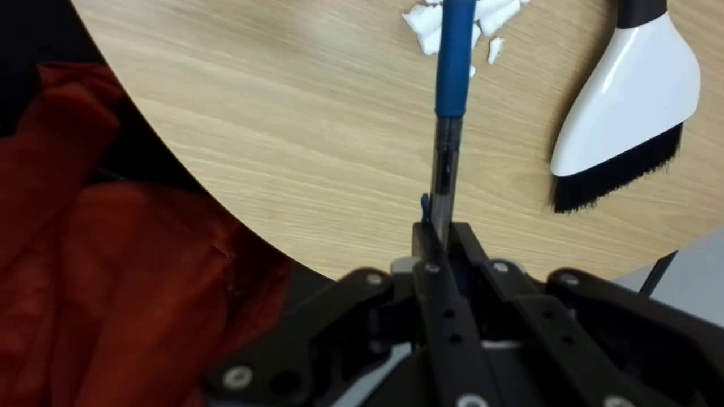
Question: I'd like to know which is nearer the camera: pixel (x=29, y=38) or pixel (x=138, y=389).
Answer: pixel (x=138, y=389)

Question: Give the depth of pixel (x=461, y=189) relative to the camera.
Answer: 0.415 m

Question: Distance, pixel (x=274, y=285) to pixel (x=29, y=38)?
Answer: 0.361 m

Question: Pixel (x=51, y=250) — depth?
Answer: 0.328 m

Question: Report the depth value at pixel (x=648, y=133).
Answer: 0.412 m

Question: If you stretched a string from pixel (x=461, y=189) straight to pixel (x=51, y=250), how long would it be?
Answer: 0.358 m

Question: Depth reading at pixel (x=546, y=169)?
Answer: 0.435 m

